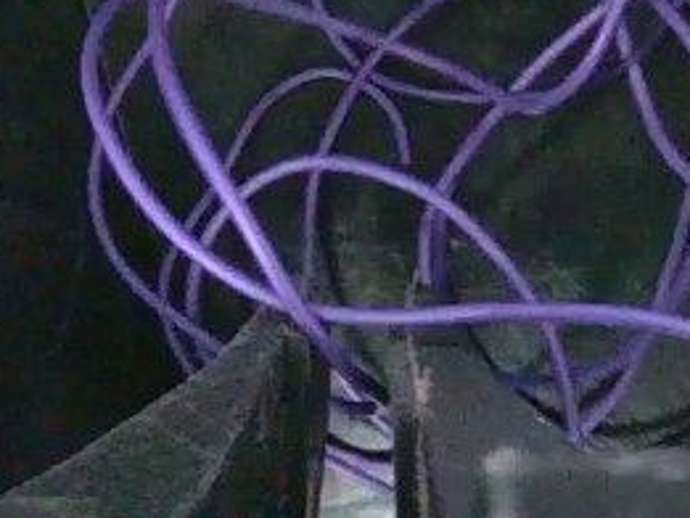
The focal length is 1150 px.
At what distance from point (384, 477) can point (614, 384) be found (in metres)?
0.042

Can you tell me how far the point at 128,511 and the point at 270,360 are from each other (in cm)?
3.7

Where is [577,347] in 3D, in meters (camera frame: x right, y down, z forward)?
(0.037, 0.014, 0.183)

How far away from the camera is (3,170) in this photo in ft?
0.495

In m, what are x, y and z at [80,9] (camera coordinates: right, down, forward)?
(-0.042, -0.040, 0.185)

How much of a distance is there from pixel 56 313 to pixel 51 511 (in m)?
0.084

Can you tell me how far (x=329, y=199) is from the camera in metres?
0.186

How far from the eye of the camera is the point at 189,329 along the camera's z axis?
18.9 cm

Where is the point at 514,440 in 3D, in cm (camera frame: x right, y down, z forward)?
(1.3, 1.4, 9.1)

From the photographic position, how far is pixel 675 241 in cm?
17.7

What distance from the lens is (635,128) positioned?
175 mm

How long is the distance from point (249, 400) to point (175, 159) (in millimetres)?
94

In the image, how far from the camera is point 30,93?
6.41 inches

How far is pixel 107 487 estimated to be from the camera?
8.3 centimetres

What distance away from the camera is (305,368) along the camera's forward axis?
13.4cm

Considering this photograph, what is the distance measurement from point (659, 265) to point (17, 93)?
0.327 ft

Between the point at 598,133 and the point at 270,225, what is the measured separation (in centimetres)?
5.5

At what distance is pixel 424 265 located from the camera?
178mm
